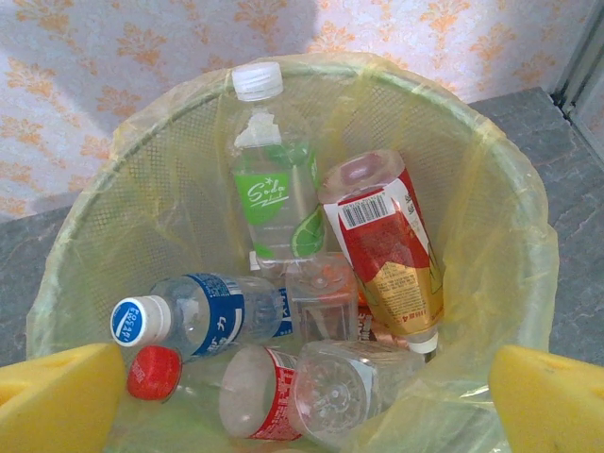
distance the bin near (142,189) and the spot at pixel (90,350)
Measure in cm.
Approx. 19.9 cm.
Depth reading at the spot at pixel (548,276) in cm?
Approx. 15.0 cm.
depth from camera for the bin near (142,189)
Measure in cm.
Approx. 26.3 cm.
